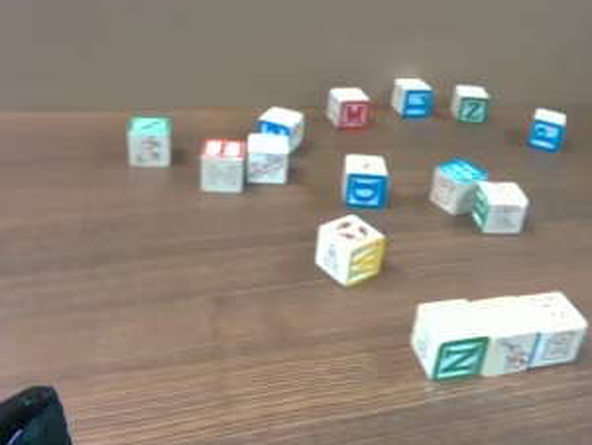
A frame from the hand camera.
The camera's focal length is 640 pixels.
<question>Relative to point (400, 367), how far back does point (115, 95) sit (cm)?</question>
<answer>Depth-wise, point (115, 95) exceeds point (400, 367) by 25.5 cm.</answer>
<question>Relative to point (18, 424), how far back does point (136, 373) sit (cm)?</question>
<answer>Depth-wise, point (136, 373) exceeds point (18, 424) by 24.7 cm.</answer>
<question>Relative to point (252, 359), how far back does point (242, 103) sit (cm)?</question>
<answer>Depth-wise, point (242, 103) exceeds point (252, 359) by 28.5 cm.</answer>
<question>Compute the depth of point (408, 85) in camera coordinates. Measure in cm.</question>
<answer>The scene depth at point (408, 85) is 63.7 cm.</answer>
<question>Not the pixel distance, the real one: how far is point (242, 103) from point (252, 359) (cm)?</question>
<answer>The straight-line distance between point (242, 103) and point (252, 359) is 34.3 cm.</answer>
